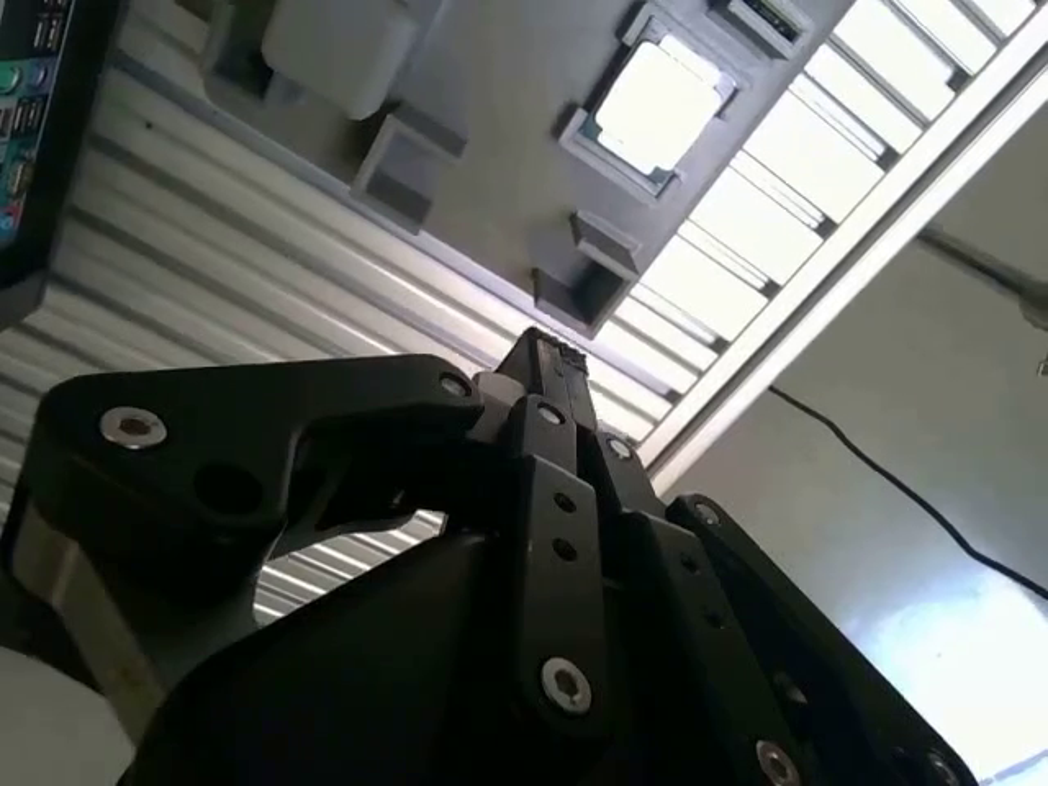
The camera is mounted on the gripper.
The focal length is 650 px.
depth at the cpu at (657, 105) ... 27.2 centimetres.
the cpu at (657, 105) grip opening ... 4.3 centimetres.
